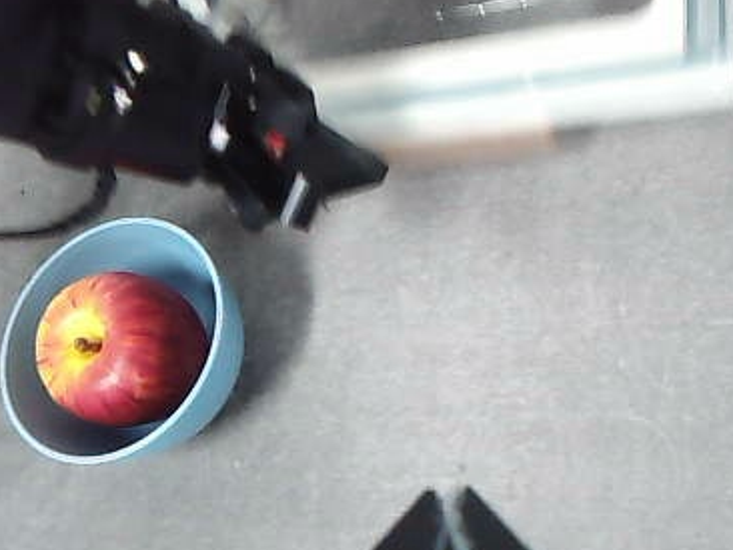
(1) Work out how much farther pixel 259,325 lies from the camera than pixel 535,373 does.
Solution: around 65mm
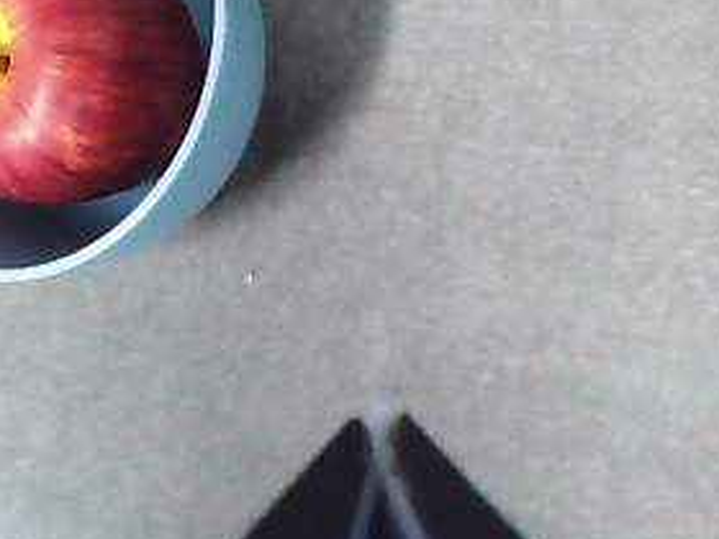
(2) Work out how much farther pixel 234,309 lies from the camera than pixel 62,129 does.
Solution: around 46mm
